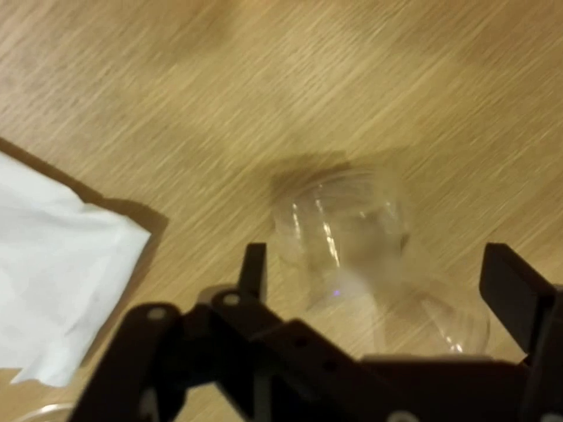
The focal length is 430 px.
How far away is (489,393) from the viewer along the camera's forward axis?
8.5 centimetres

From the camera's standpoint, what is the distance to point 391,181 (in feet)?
0.766

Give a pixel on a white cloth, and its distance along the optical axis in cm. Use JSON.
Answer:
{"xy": [13, 252], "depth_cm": 19.5}

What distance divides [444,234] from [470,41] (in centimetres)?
10.5

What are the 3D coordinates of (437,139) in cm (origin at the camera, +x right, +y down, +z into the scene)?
(8.4, -3.9, 23.1)

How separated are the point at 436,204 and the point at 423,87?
66 millimetres

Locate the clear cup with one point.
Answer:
[342,228]

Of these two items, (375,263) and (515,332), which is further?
(375,263)

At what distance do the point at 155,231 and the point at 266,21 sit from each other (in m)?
0.114

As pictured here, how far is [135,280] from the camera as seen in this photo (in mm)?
224

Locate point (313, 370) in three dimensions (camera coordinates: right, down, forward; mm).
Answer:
(6, 31, 83)

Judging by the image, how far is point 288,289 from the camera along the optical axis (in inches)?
9.49

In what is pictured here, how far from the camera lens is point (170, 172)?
21.0 centimetres

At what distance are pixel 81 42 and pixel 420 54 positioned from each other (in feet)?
0.518

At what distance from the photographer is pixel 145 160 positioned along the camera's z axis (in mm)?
206

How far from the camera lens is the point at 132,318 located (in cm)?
10.8

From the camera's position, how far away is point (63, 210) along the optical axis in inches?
7.68

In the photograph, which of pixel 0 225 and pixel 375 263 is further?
pixel 375 263

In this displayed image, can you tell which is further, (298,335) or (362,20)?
(362,20)
